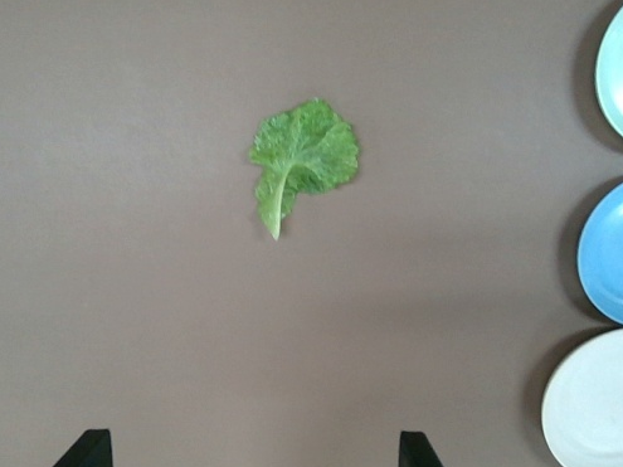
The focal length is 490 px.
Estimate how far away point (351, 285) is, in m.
0.640
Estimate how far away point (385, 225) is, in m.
0.625
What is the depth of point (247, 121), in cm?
60.4
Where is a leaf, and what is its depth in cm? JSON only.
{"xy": [305, 150], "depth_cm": 59.1}
